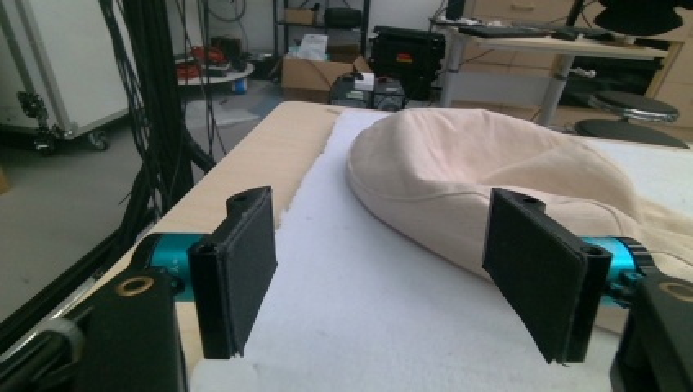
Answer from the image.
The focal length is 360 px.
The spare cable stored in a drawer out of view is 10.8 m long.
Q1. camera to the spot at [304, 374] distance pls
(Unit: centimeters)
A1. 14.7 cm

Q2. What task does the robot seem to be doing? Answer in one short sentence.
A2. The robot seems to be getting ready to handle a piece of fabric lying on the table.

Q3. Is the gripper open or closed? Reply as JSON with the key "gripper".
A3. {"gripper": "open"}

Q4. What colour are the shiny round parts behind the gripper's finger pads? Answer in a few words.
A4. Teal blue

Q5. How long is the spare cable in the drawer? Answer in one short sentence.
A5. The spare cable is 10.8 m long.

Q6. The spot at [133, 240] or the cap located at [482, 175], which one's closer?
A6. The cap located at [482, 175]

